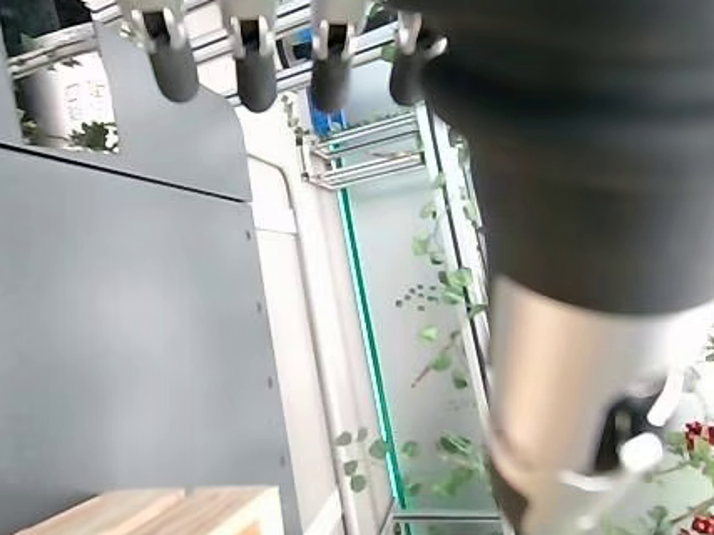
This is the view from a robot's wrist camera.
est. distance the surface at (x=510, y=270) to the surface at (x=243, y=331) (m) ... 0.601
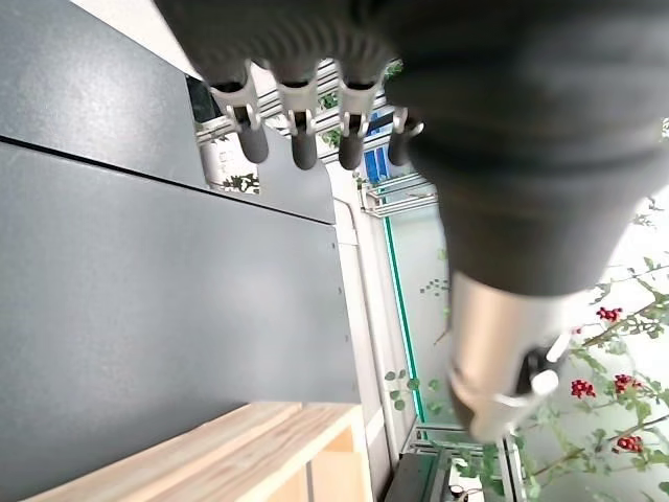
est. distance the surface at (x=209, y=299) to the surface at (x=548, y=341) (m) ... 0.377
